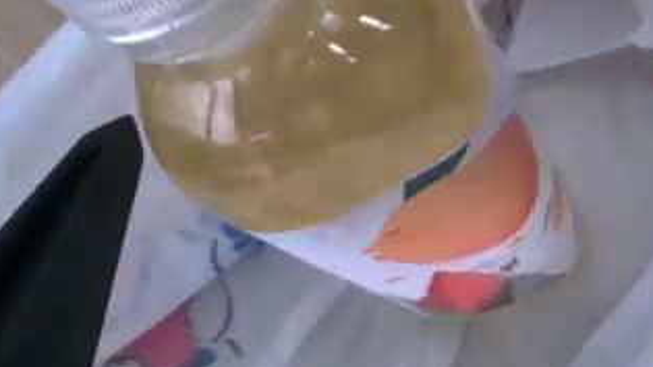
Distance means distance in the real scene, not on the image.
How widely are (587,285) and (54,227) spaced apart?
0.17 metres

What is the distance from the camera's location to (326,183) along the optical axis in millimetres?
108

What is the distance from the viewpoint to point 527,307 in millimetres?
211

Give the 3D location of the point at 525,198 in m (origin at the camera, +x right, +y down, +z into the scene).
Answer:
(0.043, 0.003, 0.144)

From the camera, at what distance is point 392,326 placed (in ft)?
0.76

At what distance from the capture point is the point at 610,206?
214 mm

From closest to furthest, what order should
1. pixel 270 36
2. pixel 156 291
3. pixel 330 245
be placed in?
1. pixel 270 36
2. pixel 330 245
3. pixel 156 291

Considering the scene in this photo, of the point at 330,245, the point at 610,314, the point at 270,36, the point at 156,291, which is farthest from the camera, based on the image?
the point at 156,291

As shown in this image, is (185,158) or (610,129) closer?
(185,158)

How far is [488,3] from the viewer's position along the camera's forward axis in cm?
24.9

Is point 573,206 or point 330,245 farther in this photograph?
point 573,206

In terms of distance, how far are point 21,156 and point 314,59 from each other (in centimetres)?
13.6

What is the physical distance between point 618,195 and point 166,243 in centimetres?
16.0

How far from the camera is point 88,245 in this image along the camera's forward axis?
9.9 cm

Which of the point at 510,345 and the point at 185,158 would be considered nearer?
the point at 185,158

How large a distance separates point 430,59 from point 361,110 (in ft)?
0.04

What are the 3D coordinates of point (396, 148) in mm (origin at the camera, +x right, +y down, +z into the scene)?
(11, -5, 103)

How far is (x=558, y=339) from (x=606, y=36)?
0.341 ft

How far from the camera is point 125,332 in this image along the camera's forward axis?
261mm

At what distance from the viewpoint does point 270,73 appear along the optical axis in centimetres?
9.4

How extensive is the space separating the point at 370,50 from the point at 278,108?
0.63 inches

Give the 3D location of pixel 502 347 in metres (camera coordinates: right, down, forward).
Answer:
(0.055, 0.051, 0.211)

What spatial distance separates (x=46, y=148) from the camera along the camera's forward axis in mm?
201
